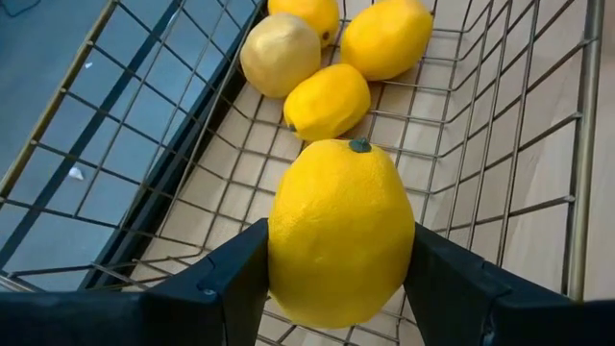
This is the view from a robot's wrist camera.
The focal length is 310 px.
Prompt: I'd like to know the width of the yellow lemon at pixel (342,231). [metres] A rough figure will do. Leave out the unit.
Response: 0.04

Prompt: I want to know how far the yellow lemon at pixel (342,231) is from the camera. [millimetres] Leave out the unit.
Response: 82

